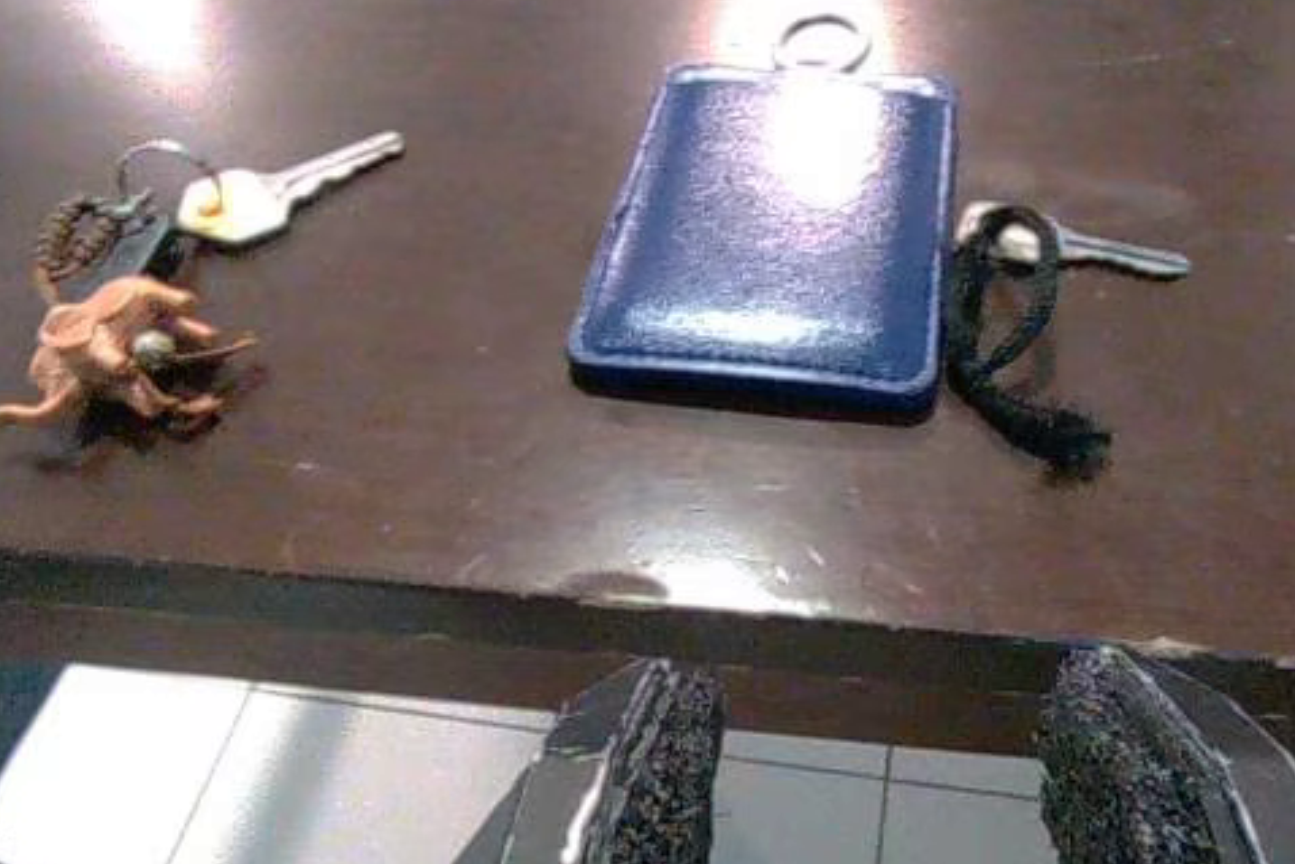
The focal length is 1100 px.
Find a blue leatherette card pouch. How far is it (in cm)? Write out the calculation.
Position in the image: (768, 264)
Edge pixels: (610, 218), (942, 248)
Span in the image = √((942 - 610)² + (248 - 218)²) = 333 px
Real span ≈ 6.8 cm
Depth = focal length × real span / span in the image = 1100 × 6.8 / 333 = 22.5 cm
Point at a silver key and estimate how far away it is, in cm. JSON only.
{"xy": [256, 204], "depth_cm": 23.7}
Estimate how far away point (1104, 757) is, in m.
0.093
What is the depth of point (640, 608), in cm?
18.3
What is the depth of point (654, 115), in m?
0.246
